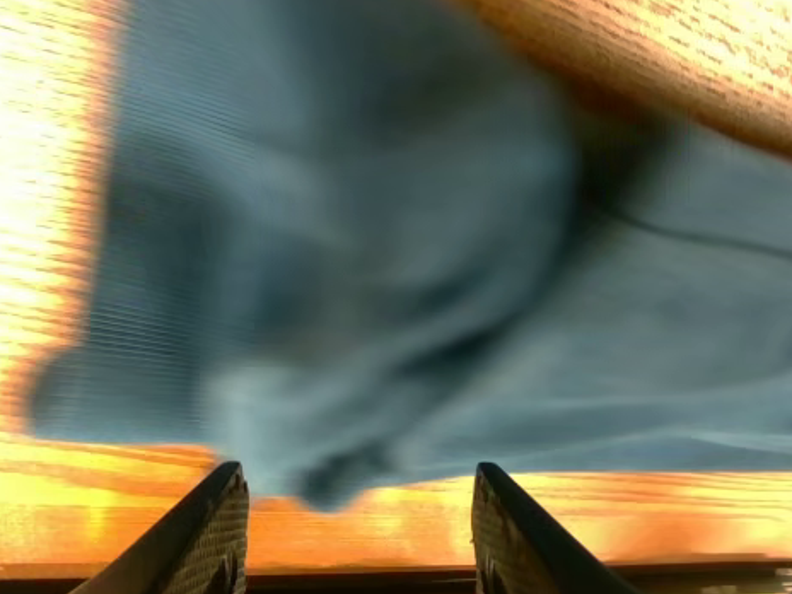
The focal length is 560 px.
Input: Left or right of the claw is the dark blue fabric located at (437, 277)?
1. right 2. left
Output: 1
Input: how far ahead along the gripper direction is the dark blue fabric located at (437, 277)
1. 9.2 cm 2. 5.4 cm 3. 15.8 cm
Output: 1
